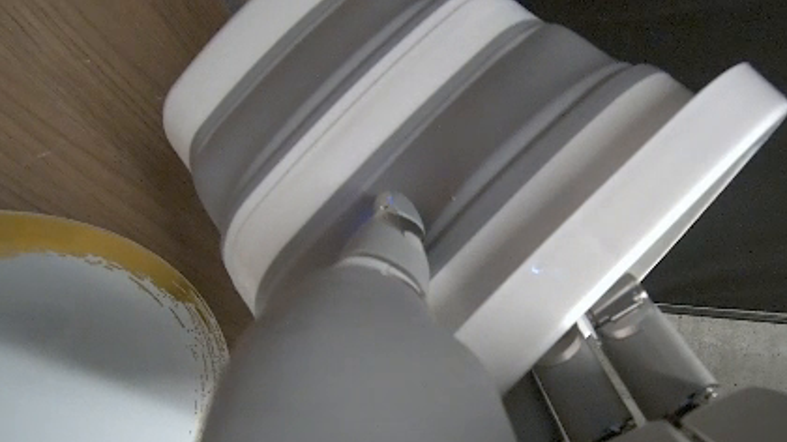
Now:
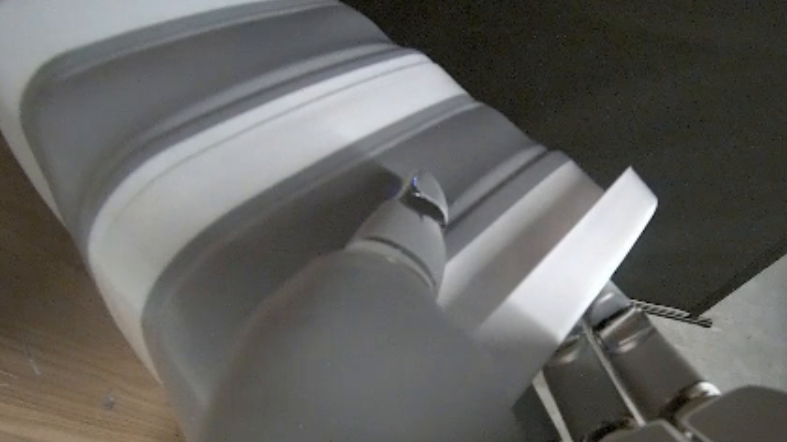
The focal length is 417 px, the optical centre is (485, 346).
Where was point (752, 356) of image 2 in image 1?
out of view
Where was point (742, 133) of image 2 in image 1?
out of view
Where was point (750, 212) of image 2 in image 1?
out of view
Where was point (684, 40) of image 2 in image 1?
out of view
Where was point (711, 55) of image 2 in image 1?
out of view
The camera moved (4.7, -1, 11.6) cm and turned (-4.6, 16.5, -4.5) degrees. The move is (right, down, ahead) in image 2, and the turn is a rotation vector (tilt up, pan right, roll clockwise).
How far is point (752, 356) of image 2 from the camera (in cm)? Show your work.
In image 1: out of view, so can't triangulate
Depth by eye ~ 112.2 cm
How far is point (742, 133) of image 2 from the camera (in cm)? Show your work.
In image 1: out of view, so can't triangulate
Depth by eye ~ 55.3 cm
